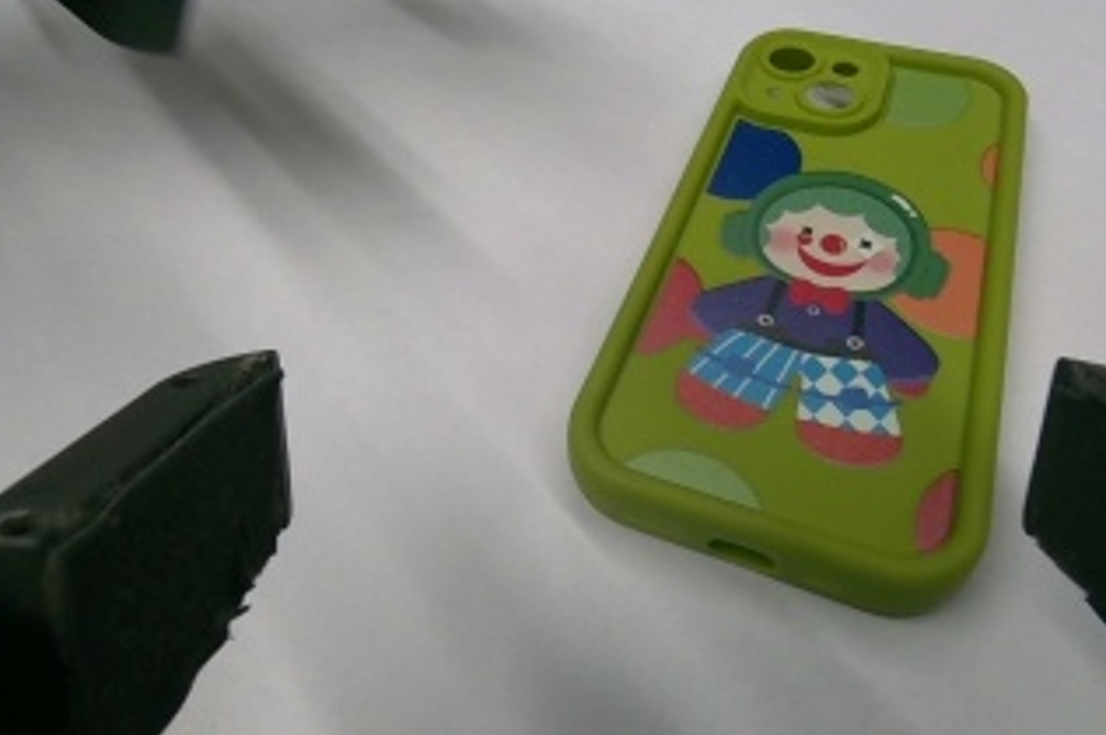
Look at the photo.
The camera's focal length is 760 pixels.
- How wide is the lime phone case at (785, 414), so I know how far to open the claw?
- I'd say 0.074 m.
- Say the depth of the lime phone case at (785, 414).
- Approximately 0.143 m.
